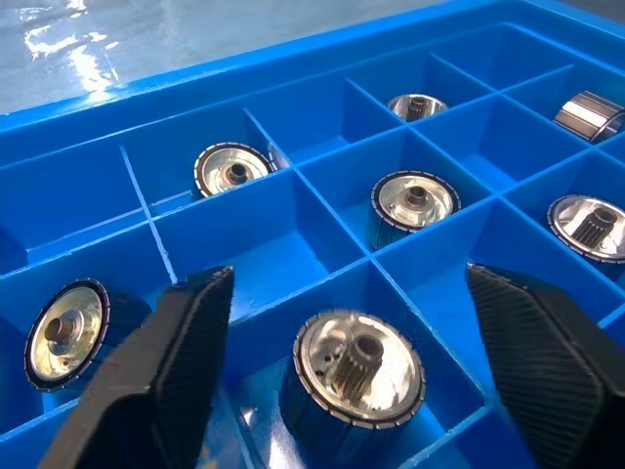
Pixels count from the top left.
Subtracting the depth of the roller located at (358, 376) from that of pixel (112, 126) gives 5.3cm.
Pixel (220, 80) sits 16.5cm from the camera.
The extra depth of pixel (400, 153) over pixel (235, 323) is 7.0cm.
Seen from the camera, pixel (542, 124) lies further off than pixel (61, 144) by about 3.1cm.
